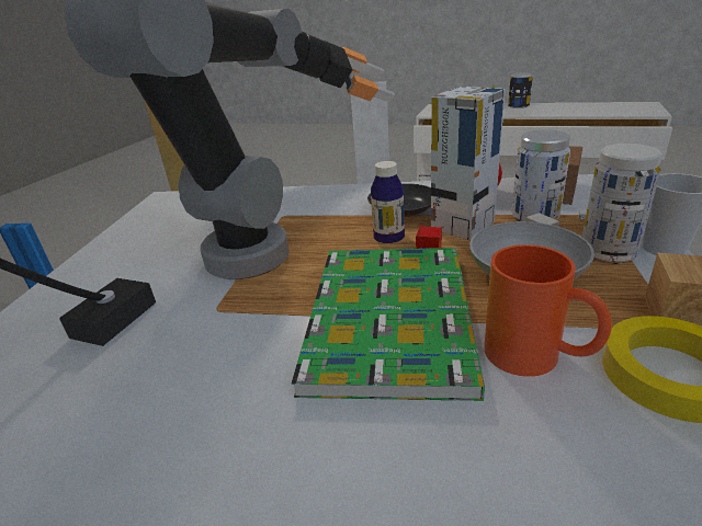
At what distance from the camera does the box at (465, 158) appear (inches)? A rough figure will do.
It's 24 inches away.
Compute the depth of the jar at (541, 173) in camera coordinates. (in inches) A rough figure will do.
Estimated at 25 inches.
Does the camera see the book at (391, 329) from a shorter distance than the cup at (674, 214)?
yes
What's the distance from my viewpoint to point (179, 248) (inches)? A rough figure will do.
Depth: 28 inches.
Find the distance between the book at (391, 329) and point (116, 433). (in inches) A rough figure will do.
Around 11 inches, point to point.
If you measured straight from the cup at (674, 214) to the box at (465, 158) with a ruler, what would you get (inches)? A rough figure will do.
It's about 10 inches.
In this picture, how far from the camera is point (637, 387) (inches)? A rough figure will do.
It's about 15 inches away.
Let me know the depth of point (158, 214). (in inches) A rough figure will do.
The depth is 33 inches.
